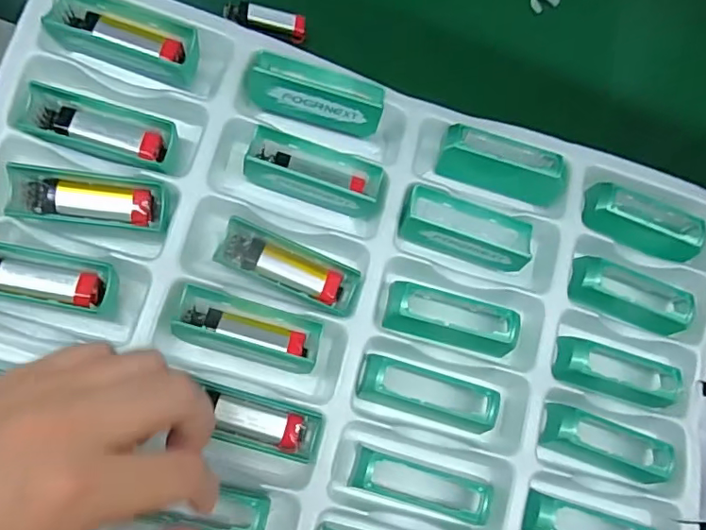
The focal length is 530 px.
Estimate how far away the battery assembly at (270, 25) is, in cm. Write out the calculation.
Edges: (223, 9), (306, 32)
Physical size ~ 7.2 cm
Apparent size = sqrt((306 - 223)**2 + (32 - 9)**2) = 86 px
Distance from the camera = focal length * physical size / apparent size = 530 * 7.2 / 86 = 44.4 cm
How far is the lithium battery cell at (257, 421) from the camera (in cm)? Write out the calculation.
Edges: (214, 411), (305, 437)
Physical size ~ 5.1 cm
Apparent size = sqrt((305 - 214)**2 + (437 - 411)**2) = 95 px
Distance from the camera = focal length * physical size / apparent size = 530 * 5.1 / 95 = 28.5 cm
